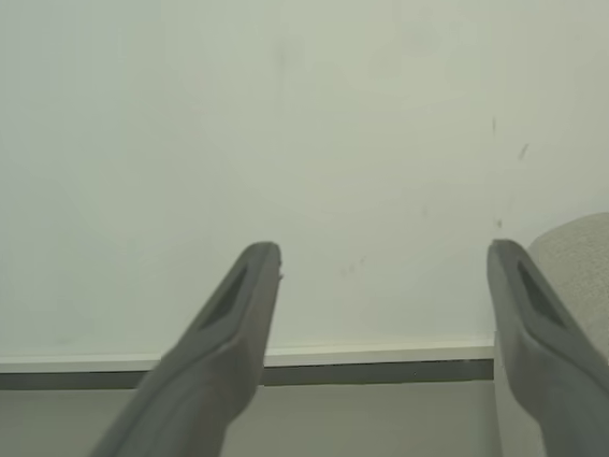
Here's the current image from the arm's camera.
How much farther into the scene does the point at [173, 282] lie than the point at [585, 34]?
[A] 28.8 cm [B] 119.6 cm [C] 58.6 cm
[A]
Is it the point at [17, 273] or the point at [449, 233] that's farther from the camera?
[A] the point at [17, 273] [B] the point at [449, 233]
[A]
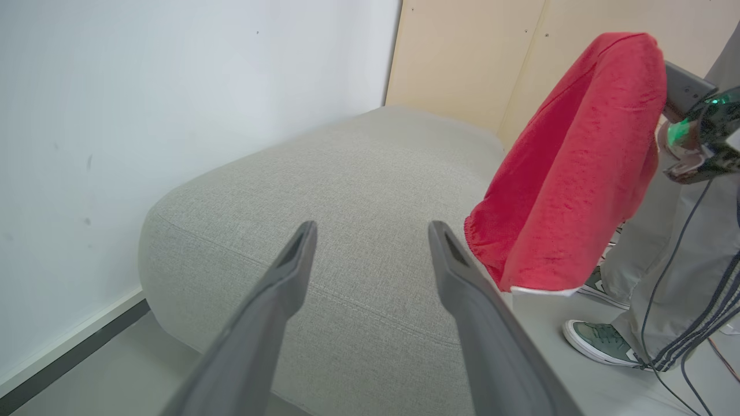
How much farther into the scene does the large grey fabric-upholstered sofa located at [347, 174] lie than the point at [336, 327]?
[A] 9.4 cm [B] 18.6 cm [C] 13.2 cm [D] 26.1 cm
[B]
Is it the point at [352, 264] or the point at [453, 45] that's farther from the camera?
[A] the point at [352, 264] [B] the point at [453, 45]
[B]
